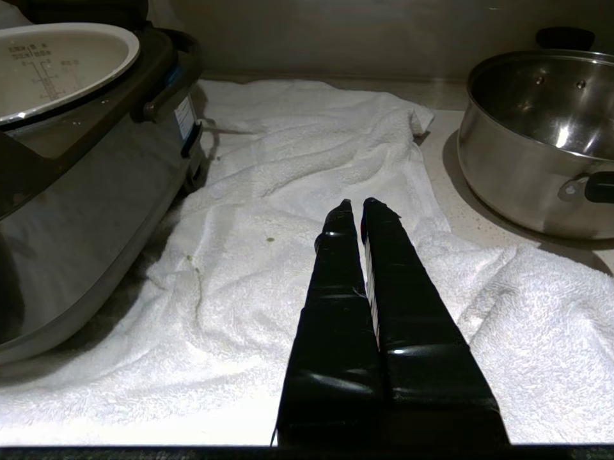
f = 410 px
Which is at a greater distance from the camera, pixel (369, 37) or pixel (188, 437)?
Answer:
pixel (369, 37)
Depth reading at pixel (382, 43)? (Unit: inches)
Answer:
23.8
By what amount is pixel (404, 160) deeper than pixel (162, 48)? (Unit: inches)
Answer:
4.5
Pixel (230, 379) is it farther from camera than pixel (551, 50)? Write 1 for yes and 0 for no.
Answer:
0
